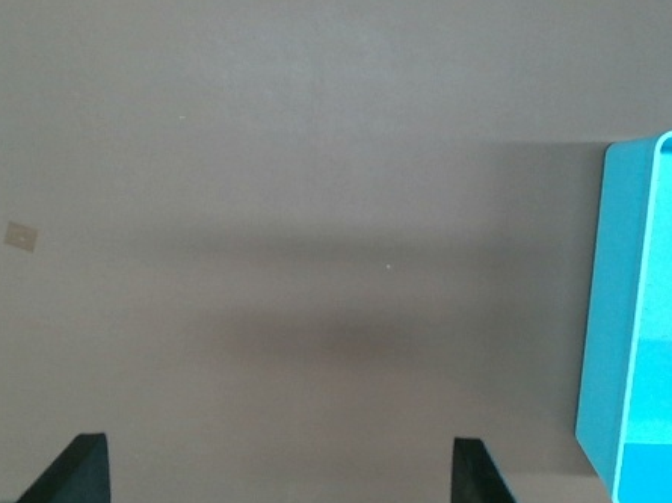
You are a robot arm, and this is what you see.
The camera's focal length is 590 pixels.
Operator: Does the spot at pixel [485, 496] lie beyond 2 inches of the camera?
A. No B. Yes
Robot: B.
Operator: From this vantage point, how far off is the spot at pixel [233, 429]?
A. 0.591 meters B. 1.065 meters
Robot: A.
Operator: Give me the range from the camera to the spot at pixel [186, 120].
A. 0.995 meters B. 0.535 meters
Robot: B.
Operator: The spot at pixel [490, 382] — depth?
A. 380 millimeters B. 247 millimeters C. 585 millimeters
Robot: C.
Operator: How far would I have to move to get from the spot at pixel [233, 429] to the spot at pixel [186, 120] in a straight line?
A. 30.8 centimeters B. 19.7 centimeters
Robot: A.
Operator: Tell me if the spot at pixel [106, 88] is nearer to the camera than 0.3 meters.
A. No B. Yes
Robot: A.
